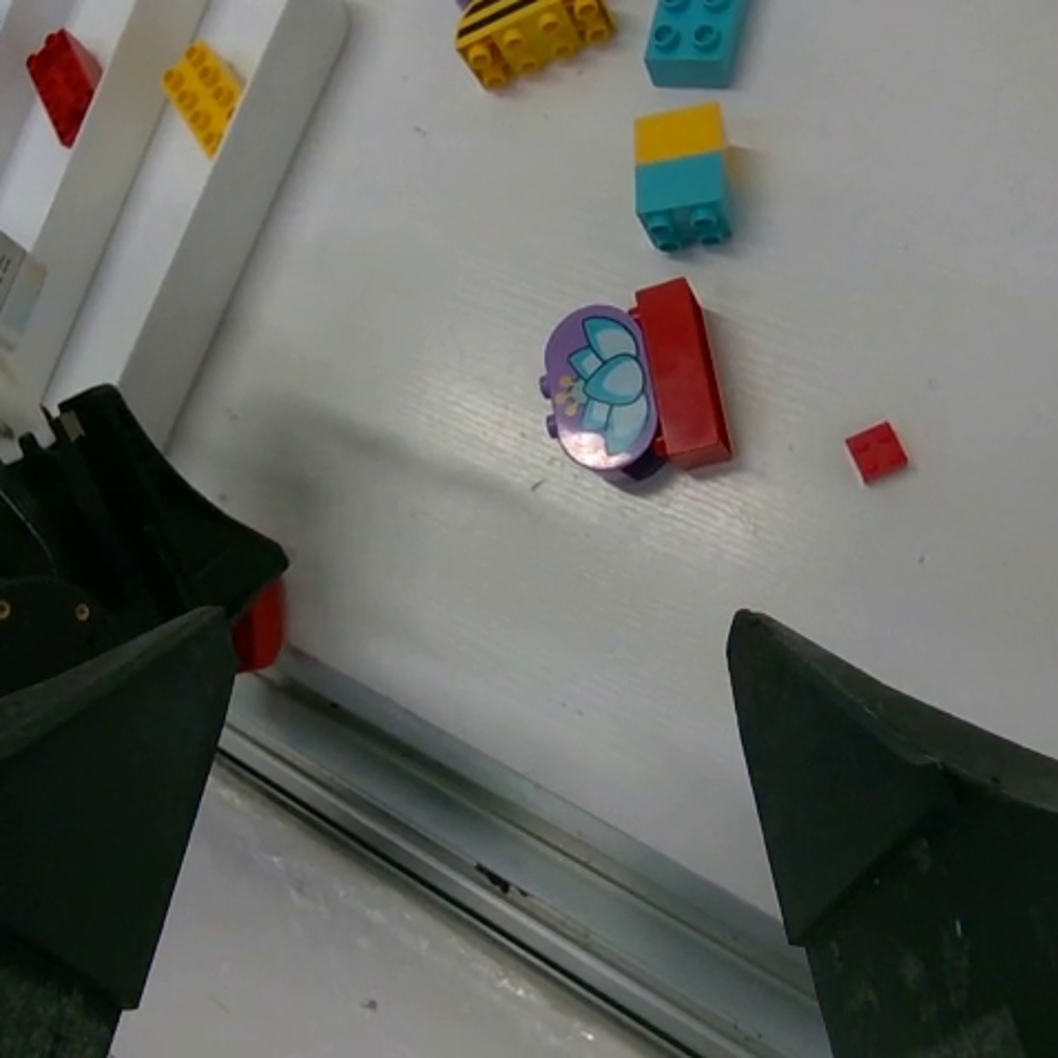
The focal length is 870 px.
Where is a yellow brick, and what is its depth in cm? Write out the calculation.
Location: (676, 133)
Endpoints: (637, 140), (722, 126)
Apparent size = sqrt((722 - 637)^2 + (140 - 126)^2) = 86 px
Real size ≈ 3.1 cm
Distance from the camera = focal length * real size / apparent size = 870 * 3.1 / 86 = 31.4 cm
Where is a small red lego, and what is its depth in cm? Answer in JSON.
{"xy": [65, 74], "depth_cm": 45.9}
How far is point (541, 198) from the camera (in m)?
0.370
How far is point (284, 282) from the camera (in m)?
0.417
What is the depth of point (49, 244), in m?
0.434
